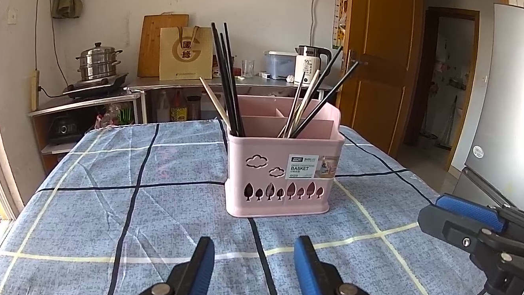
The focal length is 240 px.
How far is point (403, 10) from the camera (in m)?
1.171
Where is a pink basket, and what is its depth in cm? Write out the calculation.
Location: (275, 176)
Edge pixels: (228, 155), (337, 161)
Span in pixels = sqrt((337 - 228)**2 + (161 - 155)**2) = 109 px
True span ~ 13.9 cm
Depth = focal length * true span / span in pixels = 240 * 13.9 / 109 = 30.6 cm
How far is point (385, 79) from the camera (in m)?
1.423
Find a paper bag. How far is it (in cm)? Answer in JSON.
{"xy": [184, 47], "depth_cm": 120.4}
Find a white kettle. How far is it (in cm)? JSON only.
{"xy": [308, 60], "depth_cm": 122.2}
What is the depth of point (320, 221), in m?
0.320
